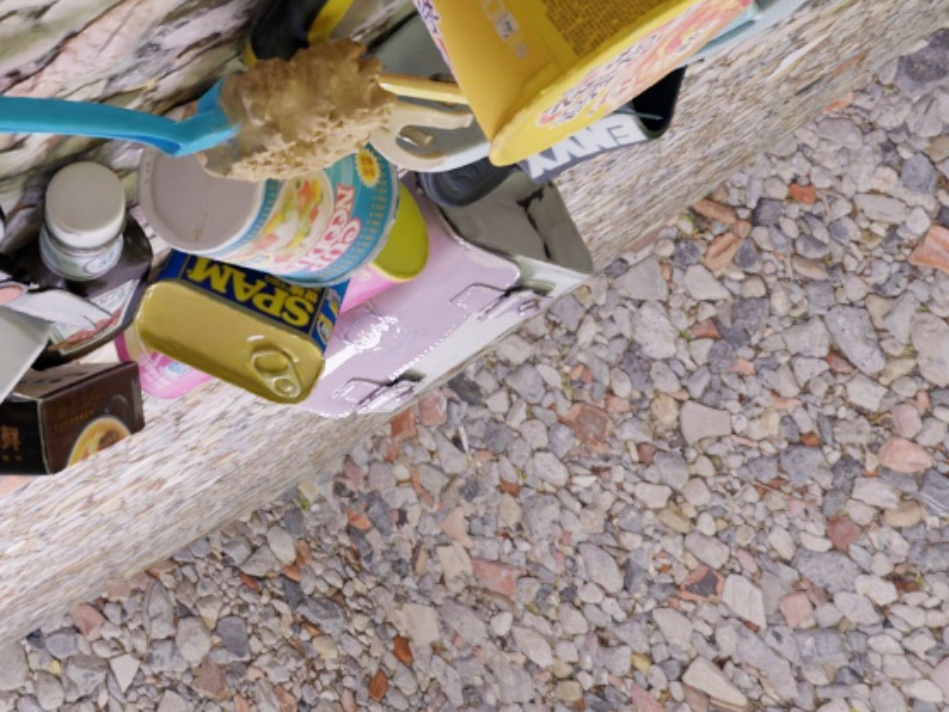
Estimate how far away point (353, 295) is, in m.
0.91
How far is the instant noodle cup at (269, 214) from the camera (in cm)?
75.5
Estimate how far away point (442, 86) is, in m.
0.71
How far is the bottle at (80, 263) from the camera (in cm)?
78.2
